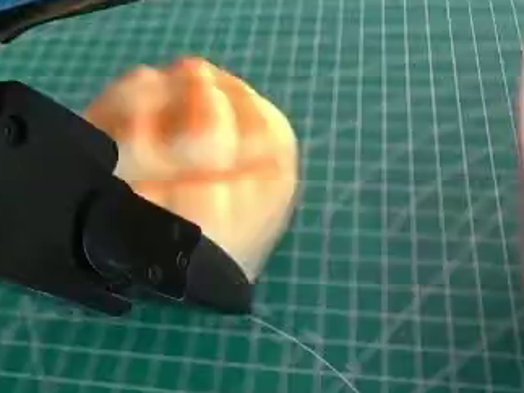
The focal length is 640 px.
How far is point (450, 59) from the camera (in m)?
0.251
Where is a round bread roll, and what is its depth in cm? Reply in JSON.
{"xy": [197, 153], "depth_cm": 17.4}
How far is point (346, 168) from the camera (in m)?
0.219
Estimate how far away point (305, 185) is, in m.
0.215
